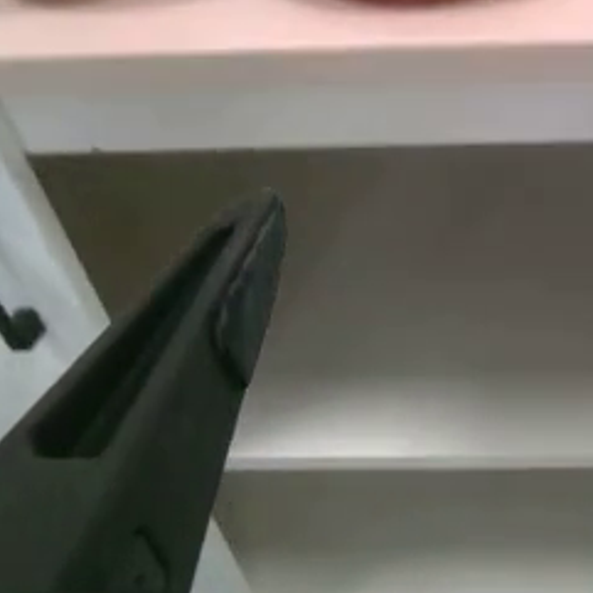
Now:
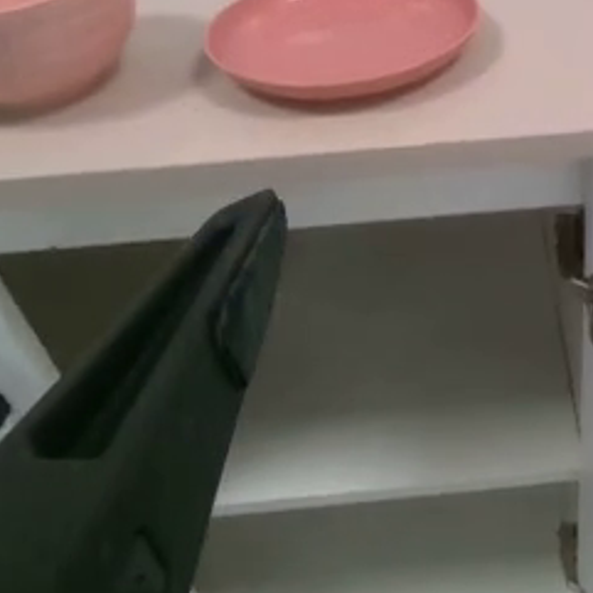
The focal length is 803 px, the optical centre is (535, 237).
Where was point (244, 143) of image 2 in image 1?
[307, 34]
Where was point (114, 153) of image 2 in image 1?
[162, 37]
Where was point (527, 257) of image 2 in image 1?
out of view
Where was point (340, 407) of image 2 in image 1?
[394, 365]
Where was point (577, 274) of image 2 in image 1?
out of view
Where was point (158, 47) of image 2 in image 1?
out of view
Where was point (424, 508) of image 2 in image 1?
[474, 485]
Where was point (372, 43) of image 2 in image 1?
out of view
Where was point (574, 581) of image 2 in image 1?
out of view
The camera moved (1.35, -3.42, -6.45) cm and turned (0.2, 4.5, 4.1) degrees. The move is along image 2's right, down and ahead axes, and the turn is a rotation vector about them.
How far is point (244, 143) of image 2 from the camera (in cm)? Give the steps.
Match in image 1: (307, 34)
Lens distortion: small
Corrected for the turn = (307, 34) rotated by (-0.2, -4.5, -4.1) degrees = (223, 51)
Parallax in y = 51 − 143 = -92 px
Pixels from centre = 51 − 237 = -186 px
Depth = (focal length × move down − pixels from centre × move ahead) / parallax = (803 × (-3.42) − (-186) × (-6.45)) / (-92) = (-2746.26 − 1199.7) / (-92) = -3945.96 / (-92) = 42.9 cm
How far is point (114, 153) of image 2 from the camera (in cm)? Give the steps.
Match in image 1: (162, 37)
Lens distortion: small
Corrected for the turn = (162, 37) rotated by (-0.2, -4.5, -4.1) degrees = (69, 62)
Parallax in y = 62 − 153 = -91 px
Pixels from centre = 62 − 237 = -175 px
Depth = (focal length × move down − pixels from centre × move ahead) / parallax = (803 × (-3.42) − (-175) × (-6.45)) / (-91) = (-2746.26 − 1128.75) / (-91) = -3875.01 / (-91) = 42.6 cm
